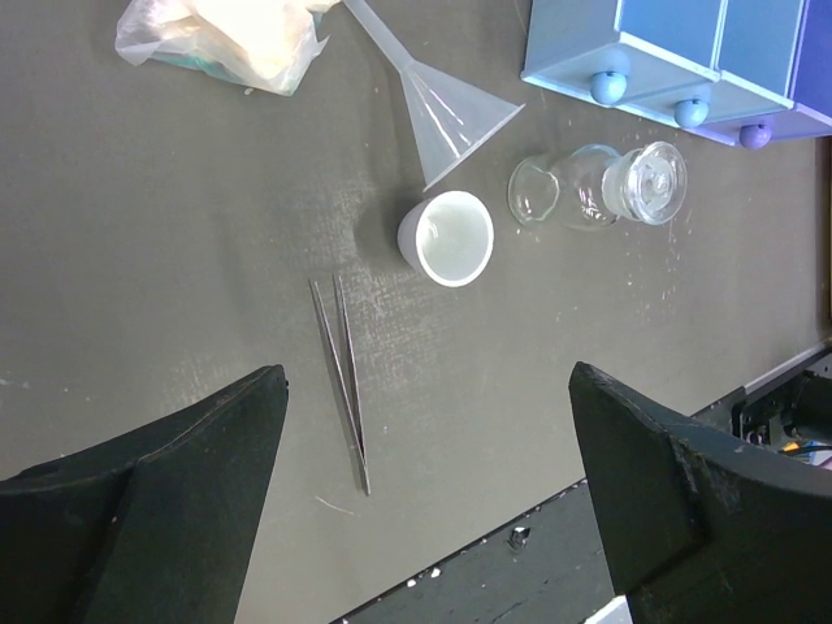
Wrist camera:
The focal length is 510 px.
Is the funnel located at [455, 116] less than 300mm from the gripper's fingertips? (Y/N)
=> Y
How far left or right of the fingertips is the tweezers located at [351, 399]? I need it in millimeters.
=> 40mm left
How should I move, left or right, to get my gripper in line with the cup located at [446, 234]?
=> right
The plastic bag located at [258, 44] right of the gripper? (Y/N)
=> N
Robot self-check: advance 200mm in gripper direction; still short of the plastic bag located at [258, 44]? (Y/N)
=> N
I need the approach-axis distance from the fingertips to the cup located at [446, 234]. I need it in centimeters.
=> 12.5cm
